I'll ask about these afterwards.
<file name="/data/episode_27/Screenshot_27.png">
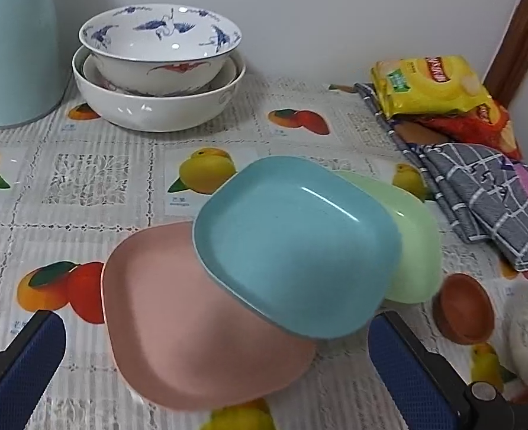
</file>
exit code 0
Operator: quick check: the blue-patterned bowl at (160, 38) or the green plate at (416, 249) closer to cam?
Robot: The green plate
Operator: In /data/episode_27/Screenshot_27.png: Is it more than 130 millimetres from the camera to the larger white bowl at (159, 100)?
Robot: Yep
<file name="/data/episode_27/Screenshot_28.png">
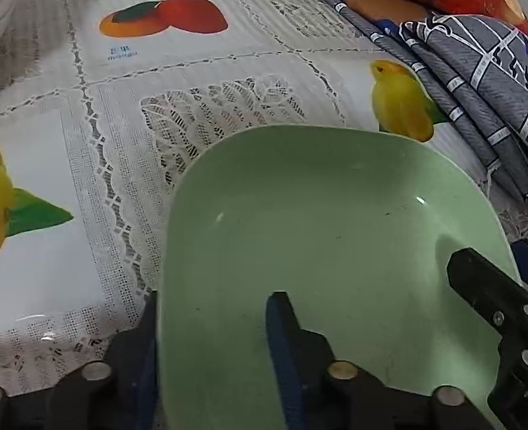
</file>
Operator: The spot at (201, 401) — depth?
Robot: About 104 millimetres
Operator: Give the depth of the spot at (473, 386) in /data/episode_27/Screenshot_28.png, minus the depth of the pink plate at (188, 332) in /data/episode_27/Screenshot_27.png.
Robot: -126 millimetres
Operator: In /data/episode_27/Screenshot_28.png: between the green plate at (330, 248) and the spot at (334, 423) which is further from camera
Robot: The green plate at (330, 248)
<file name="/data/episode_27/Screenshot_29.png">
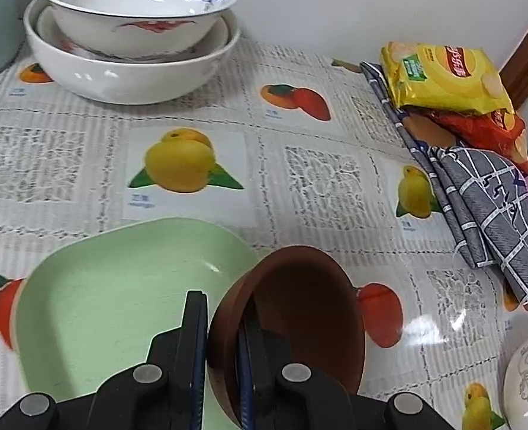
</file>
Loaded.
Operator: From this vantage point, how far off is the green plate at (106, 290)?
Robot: About 192 millimetres
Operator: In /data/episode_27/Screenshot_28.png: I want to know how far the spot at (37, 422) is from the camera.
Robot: About 58 millimetres
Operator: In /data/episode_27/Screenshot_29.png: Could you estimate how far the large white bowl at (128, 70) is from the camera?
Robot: About 229 millimetres
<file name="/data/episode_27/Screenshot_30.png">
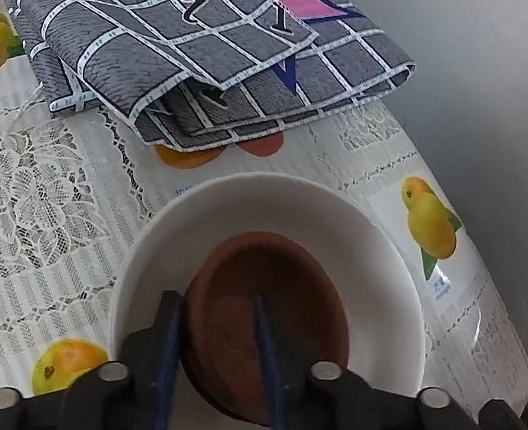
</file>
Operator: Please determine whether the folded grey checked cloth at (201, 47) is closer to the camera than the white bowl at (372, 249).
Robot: Nope
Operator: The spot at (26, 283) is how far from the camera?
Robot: About 136 millimetres
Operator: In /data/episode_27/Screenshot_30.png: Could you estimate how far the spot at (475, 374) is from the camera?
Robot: About 206 millimetres
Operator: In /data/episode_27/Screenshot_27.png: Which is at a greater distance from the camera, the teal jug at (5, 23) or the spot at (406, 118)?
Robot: The spot at (406, 118)
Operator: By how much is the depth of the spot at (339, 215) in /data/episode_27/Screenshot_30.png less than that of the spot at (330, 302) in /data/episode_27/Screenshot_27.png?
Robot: 91 millimetres
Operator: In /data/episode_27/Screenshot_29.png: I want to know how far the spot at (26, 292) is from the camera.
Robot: About 153 millimetres
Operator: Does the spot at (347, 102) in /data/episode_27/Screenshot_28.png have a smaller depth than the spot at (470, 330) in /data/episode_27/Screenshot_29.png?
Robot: Yep
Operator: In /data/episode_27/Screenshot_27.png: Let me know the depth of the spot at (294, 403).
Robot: About 233 millimetres
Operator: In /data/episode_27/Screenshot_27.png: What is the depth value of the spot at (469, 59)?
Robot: About 605 millimetres
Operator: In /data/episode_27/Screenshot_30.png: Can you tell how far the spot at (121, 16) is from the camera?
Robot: About 163 millimetres
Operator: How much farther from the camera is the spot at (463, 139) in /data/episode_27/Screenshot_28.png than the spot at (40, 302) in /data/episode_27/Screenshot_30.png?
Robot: 82 millimetres
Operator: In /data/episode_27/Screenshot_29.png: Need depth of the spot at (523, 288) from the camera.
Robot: About 283 millimetres
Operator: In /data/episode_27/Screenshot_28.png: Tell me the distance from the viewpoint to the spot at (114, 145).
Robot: About 148 millimetres
